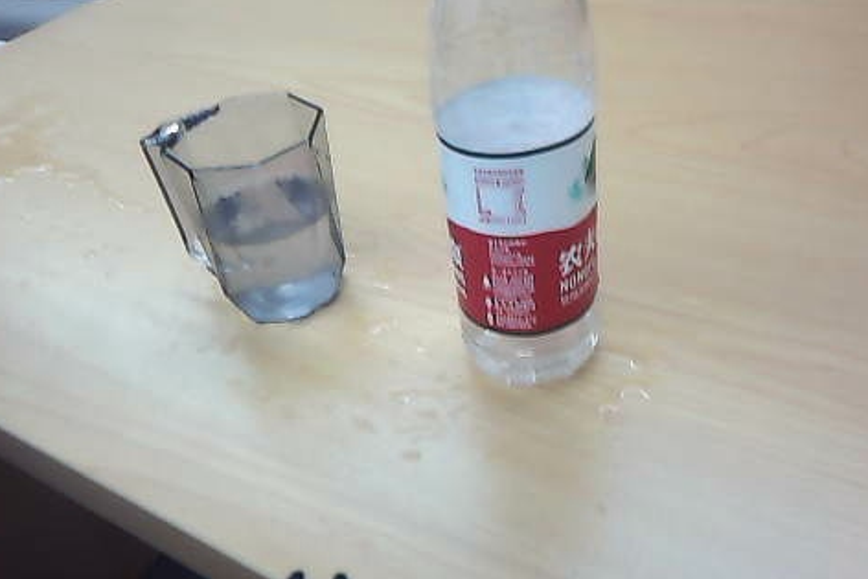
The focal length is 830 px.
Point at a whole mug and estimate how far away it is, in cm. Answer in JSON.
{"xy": [256, 206], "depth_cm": 40.5}
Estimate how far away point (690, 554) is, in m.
0.311
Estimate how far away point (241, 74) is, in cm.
74.4
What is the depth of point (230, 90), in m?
0.717
